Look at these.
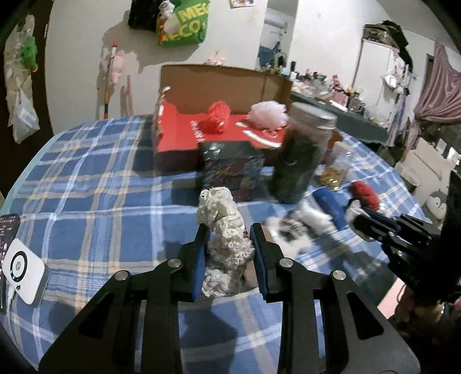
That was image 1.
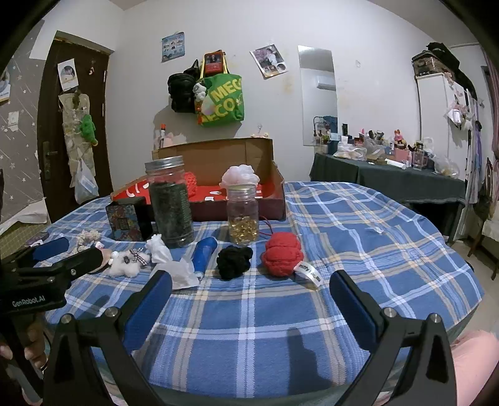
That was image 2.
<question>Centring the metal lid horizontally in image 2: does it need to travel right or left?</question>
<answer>Right.</answer>
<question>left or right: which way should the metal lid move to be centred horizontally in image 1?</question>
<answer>Left.</answer>
